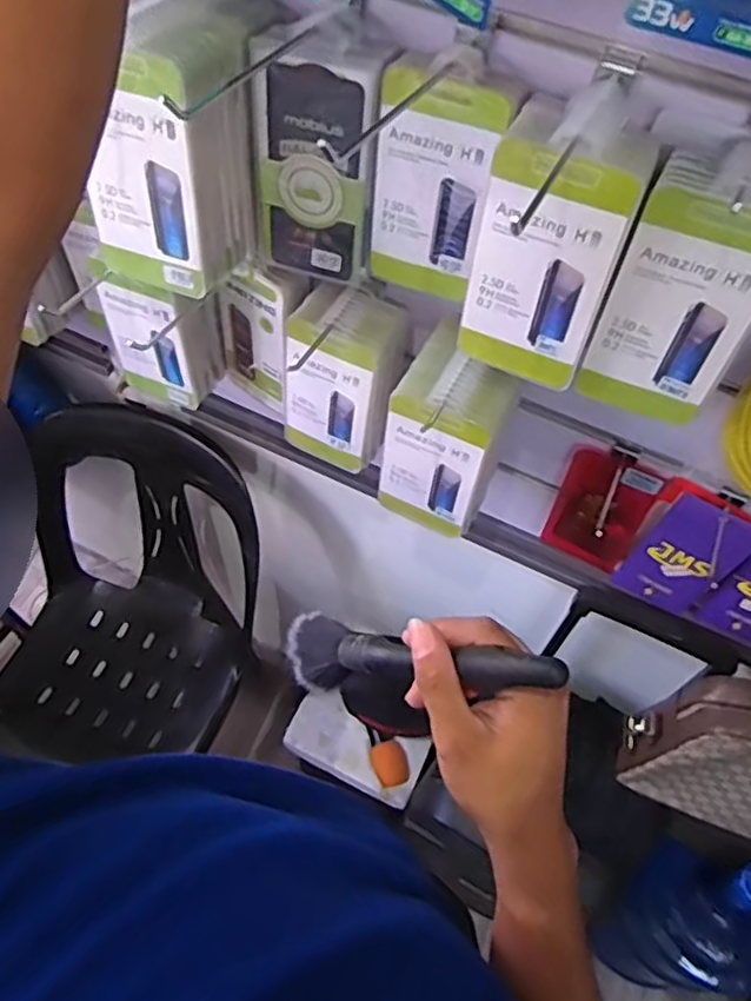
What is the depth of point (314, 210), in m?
0.515
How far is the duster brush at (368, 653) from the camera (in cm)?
41.6
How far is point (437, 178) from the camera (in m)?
0.514
